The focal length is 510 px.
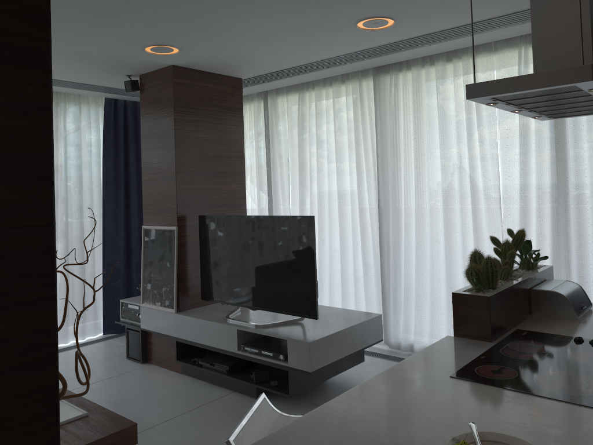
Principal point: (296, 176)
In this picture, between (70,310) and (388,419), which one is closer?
(388,419)

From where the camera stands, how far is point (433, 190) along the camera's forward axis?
4326mm

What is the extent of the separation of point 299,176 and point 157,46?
207cm

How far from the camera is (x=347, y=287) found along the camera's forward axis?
16.2 feet

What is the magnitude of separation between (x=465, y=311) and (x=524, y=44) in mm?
2370

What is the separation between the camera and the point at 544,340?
7.38 feet

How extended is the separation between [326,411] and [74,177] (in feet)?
14.7

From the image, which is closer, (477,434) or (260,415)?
(477,434)

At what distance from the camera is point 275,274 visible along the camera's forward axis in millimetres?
3704

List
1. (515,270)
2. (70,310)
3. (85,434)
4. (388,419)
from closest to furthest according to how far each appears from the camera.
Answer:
(388,419), (85,434), (515,270), (70,310)

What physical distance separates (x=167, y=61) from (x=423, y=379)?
3.21m

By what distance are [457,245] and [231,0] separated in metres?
2.66

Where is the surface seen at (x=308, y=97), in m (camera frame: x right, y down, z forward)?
(0.12, -0.81, 5.25)

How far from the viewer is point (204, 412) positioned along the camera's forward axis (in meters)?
3.44

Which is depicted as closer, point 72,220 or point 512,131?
point 512,131

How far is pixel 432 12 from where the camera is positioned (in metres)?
3.21

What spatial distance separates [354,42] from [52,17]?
202cm

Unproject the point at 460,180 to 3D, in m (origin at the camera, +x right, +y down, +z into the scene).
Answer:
(1.33, 0.03, 4.15)

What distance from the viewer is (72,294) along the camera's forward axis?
526 centimetres

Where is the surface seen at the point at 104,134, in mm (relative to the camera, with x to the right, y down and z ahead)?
(-2084, -457, 5553)

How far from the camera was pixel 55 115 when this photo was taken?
5.15 metres

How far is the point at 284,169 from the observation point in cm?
550

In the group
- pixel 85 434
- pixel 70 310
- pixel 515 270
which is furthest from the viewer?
pixel 70 310
